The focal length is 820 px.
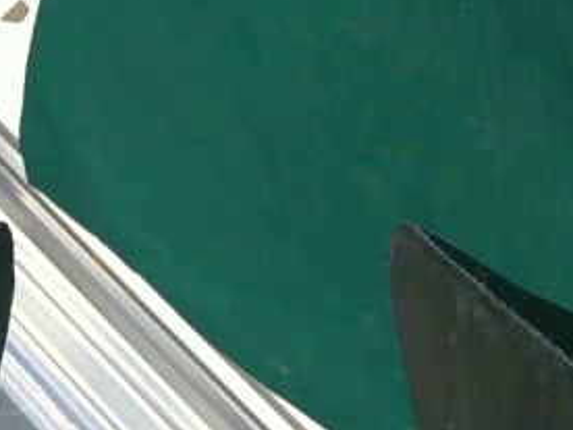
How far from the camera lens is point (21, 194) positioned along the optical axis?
35.9 centimetres

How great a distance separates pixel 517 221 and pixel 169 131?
0.13 m

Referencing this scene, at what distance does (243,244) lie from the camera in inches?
11.77

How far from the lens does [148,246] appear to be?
1.061 feet

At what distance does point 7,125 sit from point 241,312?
133 millimetres

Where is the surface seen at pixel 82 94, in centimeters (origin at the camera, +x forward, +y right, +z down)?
(31.3, -8.1, -4.7)

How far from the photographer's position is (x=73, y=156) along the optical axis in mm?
327

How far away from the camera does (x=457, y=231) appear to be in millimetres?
256

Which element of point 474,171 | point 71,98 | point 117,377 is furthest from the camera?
point 117,377

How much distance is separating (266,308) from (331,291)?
2.9cm

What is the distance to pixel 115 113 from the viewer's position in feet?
1.01

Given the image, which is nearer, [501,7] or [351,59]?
[501,7]

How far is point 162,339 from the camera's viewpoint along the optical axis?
1.134 feet

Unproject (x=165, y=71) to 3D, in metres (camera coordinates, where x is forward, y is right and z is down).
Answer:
(0.289, -0.044, -0.052)

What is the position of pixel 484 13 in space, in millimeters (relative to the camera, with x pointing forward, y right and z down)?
(228, 55, -56)

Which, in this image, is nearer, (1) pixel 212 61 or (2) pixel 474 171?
(2) pixel 474 171

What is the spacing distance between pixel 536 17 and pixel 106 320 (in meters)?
0.22

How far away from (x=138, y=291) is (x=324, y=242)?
10.1 cm

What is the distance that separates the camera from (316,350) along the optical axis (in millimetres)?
299

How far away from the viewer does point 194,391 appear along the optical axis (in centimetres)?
34.6

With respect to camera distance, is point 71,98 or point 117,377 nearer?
point 71,98

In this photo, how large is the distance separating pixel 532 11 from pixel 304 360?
0.484 feet

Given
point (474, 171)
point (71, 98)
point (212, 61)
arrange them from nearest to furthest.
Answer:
point (474, 171)
point (212, 61)
point (71, 98)
